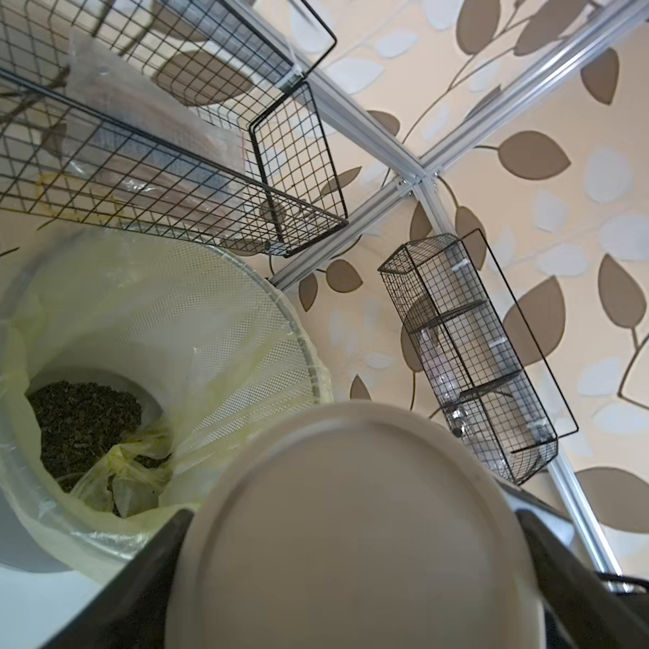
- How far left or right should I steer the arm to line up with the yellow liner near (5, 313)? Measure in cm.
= left: 20.0
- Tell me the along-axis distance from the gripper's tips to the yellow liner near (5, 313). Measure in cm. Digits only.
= 12.5
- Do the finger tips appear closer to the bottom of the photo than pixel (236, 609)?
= no
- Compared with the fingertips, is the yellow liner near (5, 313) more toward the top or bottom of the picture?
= top
